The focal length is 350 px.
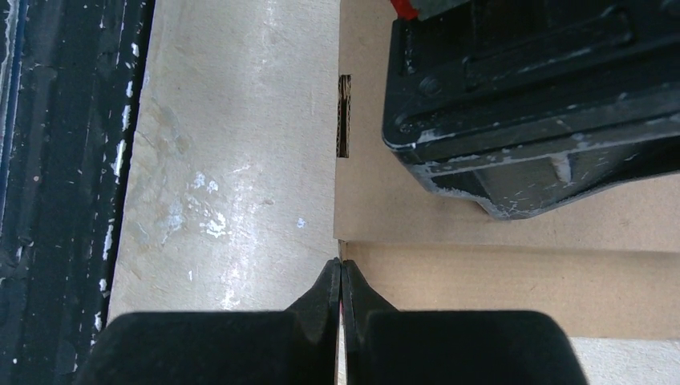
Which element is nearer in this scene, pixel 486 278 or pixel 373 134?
pixel 373 134

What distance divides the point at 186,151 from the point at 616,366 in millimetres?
251

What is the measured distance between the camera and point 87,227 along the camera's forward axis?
18.6 cm

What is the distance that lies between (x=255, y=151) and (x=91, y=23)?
0.352 feet

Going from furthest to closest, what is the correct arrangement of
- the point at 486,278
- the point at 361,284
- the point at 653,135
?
the point at 486,278, the point at 361,284, the point at 653,135

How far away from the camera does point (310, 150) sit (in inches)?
7.09

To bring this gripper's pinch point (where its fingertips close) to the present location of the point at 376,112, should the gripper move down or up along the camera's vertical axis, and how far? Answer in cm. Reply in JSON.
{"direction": "up", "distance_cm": 5.6}

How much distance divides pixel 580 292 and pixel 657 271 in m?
0.038

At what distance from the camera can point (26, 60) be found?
179 millimetres

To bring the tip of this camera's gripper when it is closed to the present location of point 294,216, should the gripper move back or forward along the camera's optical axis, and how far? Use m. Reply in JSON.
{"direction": "forward", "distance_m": 0.034}

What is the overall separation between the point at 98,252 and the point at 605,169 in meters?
0.225

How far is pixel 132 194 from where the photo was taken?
187 mm

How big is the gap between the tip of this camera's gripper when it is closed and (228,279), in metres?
0.075

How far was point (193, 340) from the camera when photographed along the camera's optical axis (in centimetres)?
3.3

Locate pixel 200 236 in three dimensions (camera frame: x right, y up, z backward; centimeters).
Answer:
(-7.8, -2.1, -18.6)

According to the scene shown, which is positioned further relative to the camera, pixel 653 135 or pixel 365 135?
pixel 365 135

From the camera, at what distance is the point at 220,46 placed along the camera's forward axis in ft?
0.589

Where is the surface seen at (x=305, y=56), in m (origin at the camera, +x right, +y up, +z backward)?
(-0.021, 0.072, -0.177)

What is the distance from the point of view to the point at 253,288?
7.32 inches

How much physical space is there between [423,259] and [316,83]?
10.4 cm

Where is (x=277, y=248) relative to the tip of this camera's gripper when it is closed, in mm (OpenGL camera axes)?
(-34, -1, -36)

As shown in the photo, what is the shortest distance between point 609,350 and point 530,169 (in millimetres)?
157

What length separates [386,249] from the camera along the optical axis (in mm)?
173

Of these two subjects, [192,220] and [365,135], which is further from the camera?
[192,220]

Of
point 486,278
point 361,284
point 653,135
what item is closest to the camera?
point 653,135

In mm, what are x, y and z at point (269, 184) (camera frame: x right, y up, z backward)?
(-41, 7, -182)

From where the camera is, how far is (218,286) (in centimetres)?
18.7
